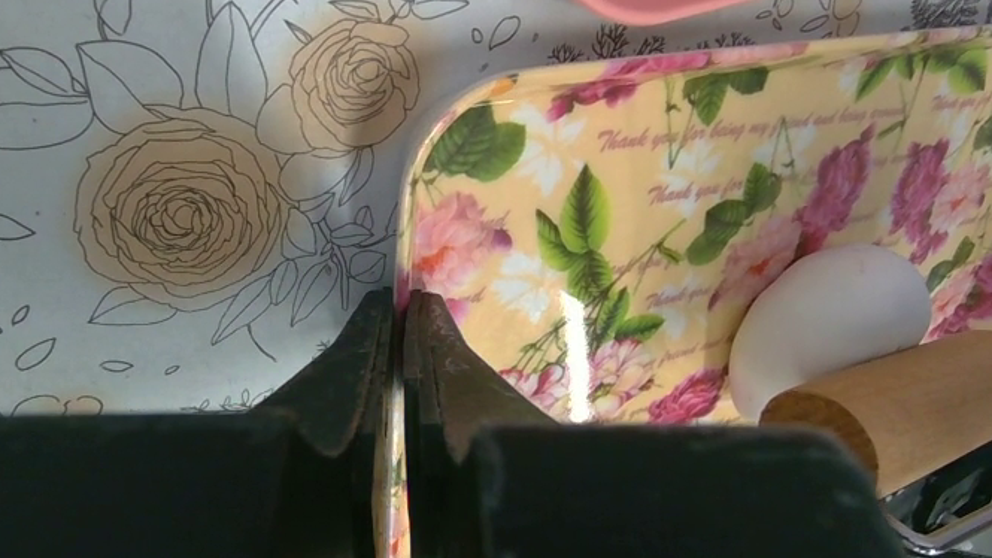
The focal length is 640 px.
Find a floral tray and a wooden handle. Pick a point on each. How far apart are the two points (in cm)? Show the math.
Floral tray: pixel (627, 184), depth ≈ 16.3 cm
Wooden handle: pixel (918, 405), depth ≈ 17.4 cm
Offset across the image ≈ 10.4 cm
Depth offset = 17.4 - 16.3 = 1.1 cm
Total distance = √(offset across the image² + depth offset²) = √(10.4² + 1.1²) = 10.5 cm
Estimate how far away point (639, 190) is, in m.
0.166
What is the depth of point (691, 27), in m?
0.153
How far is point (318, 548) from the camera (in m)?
0.051
